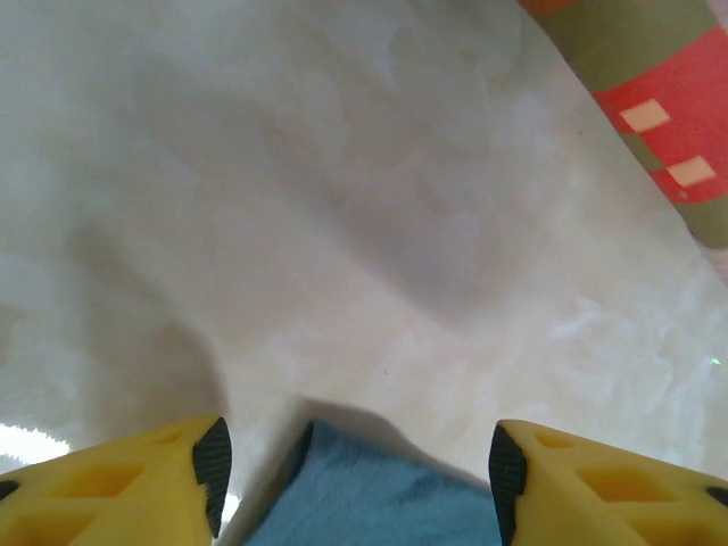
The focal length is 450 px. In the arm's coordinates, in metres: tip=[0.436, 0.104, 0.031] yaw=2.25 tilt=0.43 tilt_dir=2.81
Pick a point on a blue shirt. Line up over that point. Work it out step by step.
Blue shirt: at (364, 506)
Going straight down, the gripper lands at: (337, 406)
Gap right in the image ≈ 0.007 m
Gap up in the image ≈ -0.028 m
Image right, in the arm's axes = (cos(yaw), sin(yaw)) = (cos(2.25), sin(2.25)) = (-0.628, 0.778)
Image up, in the arm's axes = (-sin(yaw), cos(yaw)) = (-0.778, -0.628)
Move = gap right · image right + gap up · image up = 0.007 · (-0.628, 0.778) + (-0.028) · (-0.778, -0.628) = (0.017, 0.023) m
Target = tip + move = (0.436, 0.104) + (0.017, 0.023) = (0.453, 0.127) m
Distance to move = √(0.017² + 0.023²) = 0.029 m
Already lined up (within 0.02 m)? 0.029 ≥ 0.02, so no
